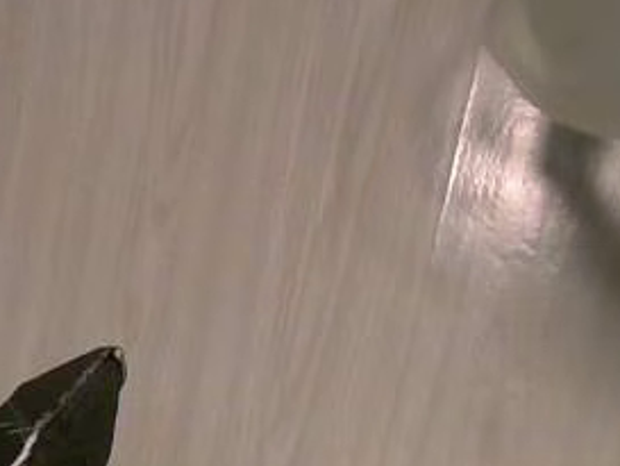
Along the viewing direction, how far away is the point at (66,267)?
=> 28.6 in
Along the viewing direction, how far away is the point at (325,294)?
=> 26.4 in
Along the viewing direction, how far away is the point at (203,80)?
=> 26.8 in
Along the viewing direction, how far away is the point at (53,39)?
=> 27.5 in
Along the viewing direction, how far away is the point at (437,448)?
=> 26.0 in
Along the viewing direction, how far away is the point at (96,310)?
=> 28.4 in
